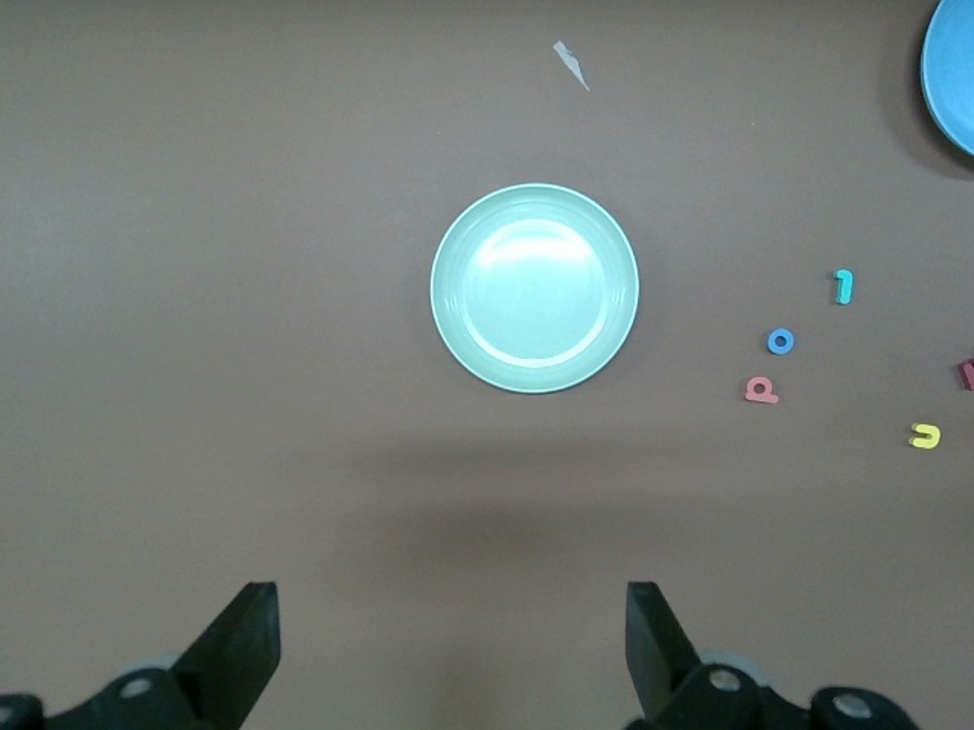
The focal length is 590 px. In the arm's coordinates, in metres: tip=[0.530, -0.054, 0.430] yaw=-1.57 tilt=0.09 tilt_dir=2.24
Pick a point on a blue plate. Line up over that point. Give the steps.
Blue plate: at (536, 277)
Going straight down, the gripper lands at: (510, 375)
Gap right in the picture ≈ 0.027 m
Gap up in the picture ≈ 0.094 m
Picture right, in the arm's axes = (cos(yaw), sin(yaw)) = (cos(-1.57), sin(-1.57)) = (0.001, -1.000)
Picture up, in the arm's axes = (-sin(yaw), cos(yaw)) = (1.000, 0.001)
Move = gap right × picture right + gap up × picture up = 0.027 × (0.001, -1.000) + 0.094 × (1.000, 0.001) = (0.094, -0.027) m
New position = tip + move = (0.530, -0.054) + (0.094, -0.027) = (0.624, -0.081) m
Distance to move = √(0.094² + (-0.027)²) = 0.098 m
Lined up already (within 0.02 m)? 0.098 ≥ 0.02, so no
